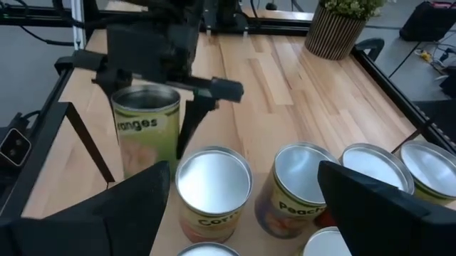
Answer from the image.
| TCP-closest the green can @ (144, 103) or the silver-lidded can @ (429, 162) | The green can |
